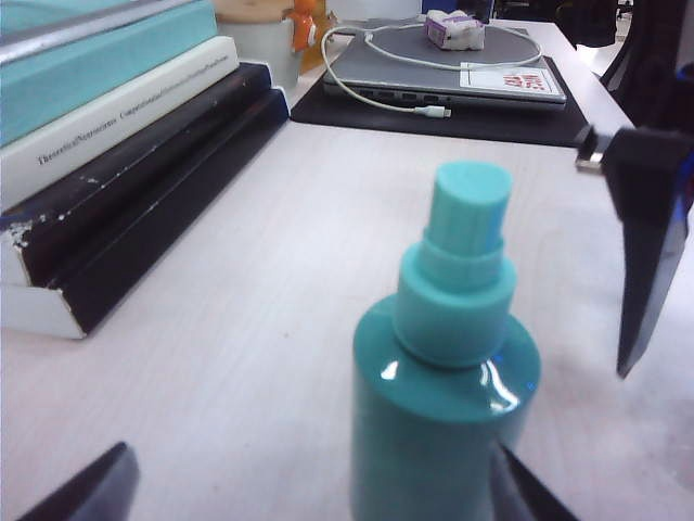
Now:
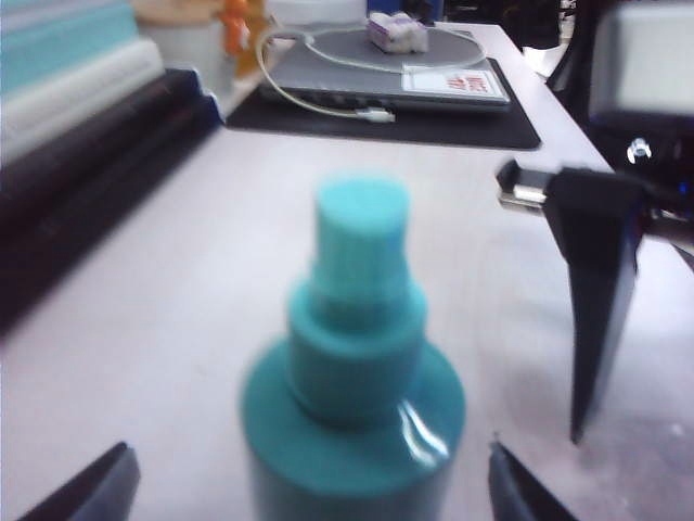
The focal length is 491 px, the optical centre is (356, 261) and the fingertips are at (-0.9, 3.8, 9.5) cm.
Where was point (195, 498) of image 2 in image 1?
[290, 441]
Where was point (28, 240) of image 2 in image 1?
[134, 214]
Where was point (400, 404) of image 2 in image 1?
[484, 361]
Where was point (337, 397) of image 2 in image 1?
[439, 340]
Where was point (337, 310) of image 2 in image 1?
[447, 268]
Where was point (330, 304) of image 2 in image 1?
[440, 263]
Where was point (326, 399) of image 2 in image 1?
[432, 345]
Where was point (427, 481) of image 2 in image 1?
[506, 421]
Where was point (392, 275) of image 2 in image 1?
[492, 241]
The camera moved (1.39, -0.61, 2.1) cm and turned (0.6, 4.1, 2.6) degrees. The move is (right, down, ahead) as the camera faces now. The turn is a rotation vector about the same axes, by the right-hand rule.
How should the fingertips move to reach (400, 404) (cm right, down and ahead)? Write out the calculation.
Match in image 1: (484, 361)
Lens distortion: small
Corrected for the turn = (484, 361) rotated by (-0.6, -4.1, -2.6) degrees = (452, 360)
Disparity in x = 452 - 400 = 52 px
Pixels from centre = 452 - 356 = 96 px
Depth = (focal length * move right - pixels from centre * move ahead) / disparity = (491 * 1.39 - 96 * 2.1) / 52 = (682.49 - 201.6) / 52 = 480.89 / 52 = 9.2 cm
Right of the camera = (x - centre x) * depth / focal length = (400 - 356) * 9.2 / 491 = 0.8 cm
Down from the camera = (y - centre y) * depth / focal length = (404 - 261) * 9.2 / 491 = 2.7 cm
From the fingertips = (right, down, depth) - fingertips = (0.8, 2.7, 9.2) - (-0.9, 3.8, 9.5) = (1.7, -1.1, -0.3) cm
Between the fingers? maybe
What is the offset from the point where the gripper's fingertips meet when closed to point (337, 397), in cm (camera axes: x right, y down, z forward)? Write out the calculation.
Match in image 1: (439, 340)
Lens distortion: small
Corrected for the turn = (439, 340) rotated by (-0.6, -4.1, -2.6) degrees = (407, 341)
Disparity in x = 407 - 337 = 70 px
Pixels from centre = 407 - 356 = 51 px
Depth = (focal length * move right - pixels from centre * move ahead) / disparity = (491 * 1.39 - 51 * 2.1) / 70 = (682.49 - 107.1) / 70 = 575.39 / 70 = 8.2 cm
Right of the camera = (x - centre x) * depth / focal length = (337 - 356) * 8.2 / 491 = -0.3 cm
Down from the camera = (y - centre y) * depth / focal length = (397 - 261) * 8.2 / 491 = 2.3 cm
From the fingertips = (right, down, depth) - fingertips = (-0.3, 2.3, 8.2) - (-0.9, 3.8, 9.5) = (0.6, -1.5, -1.3) cm
Between the fingers? no
